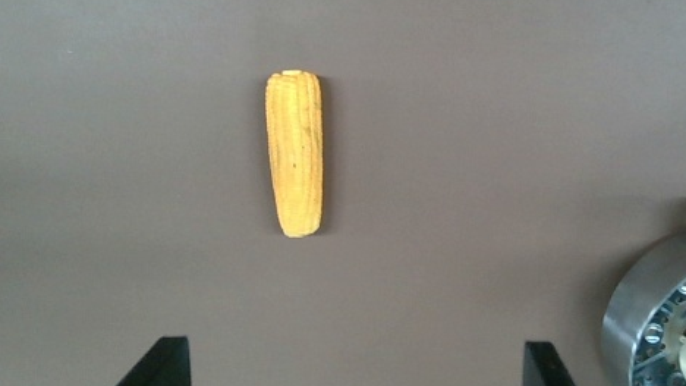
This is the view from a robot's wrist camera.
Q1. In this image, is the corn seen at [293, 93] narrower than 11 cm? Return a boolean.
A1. true

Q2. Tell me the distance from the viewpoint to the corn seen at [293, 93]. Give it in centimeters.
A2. approximately 50.8 cm

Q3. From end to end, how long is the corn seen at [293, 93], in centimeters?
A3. approximately 15.5 cm

